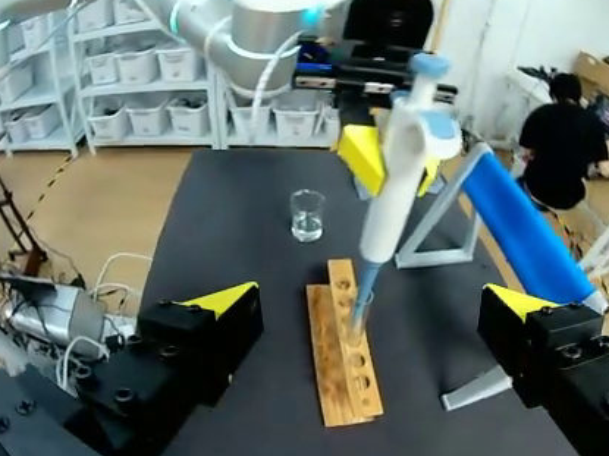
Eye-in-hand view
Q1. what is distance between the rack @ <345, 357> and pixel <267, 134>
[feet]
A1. 6.4

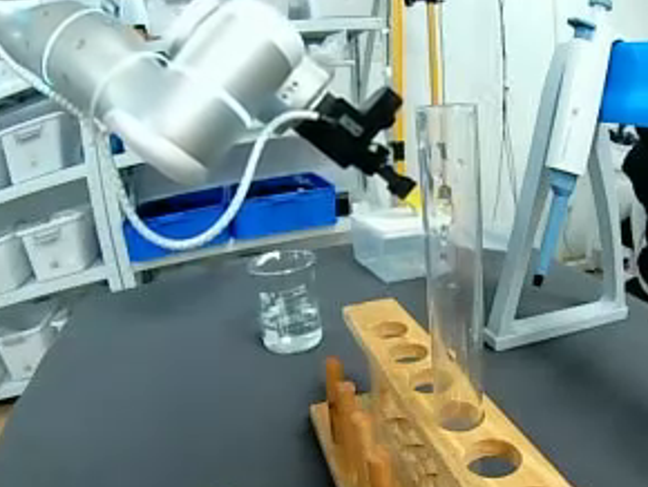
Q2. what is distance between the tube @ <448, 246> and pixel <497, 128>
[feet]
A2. 8.6

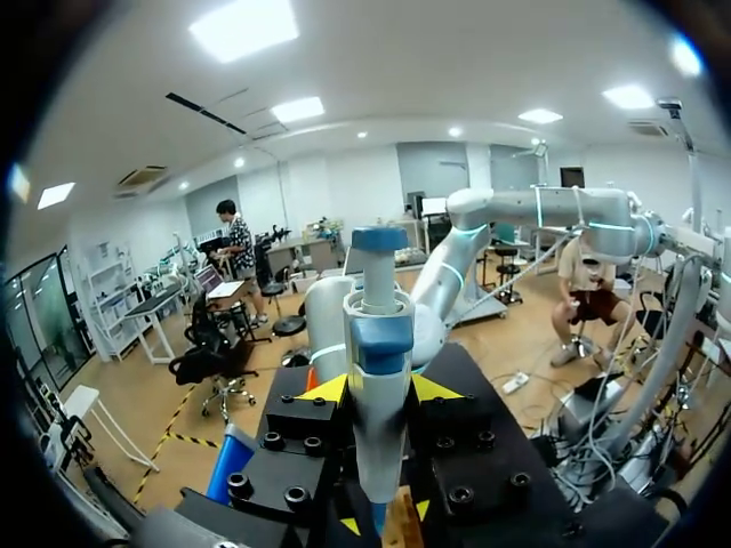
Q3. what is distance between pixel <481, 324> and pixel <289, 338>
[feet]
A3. 6.7

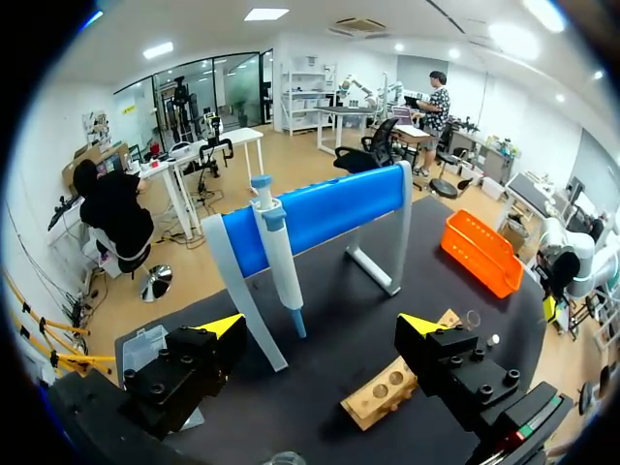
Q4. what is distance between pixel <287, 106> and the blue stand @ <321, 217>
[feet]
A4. 14.9

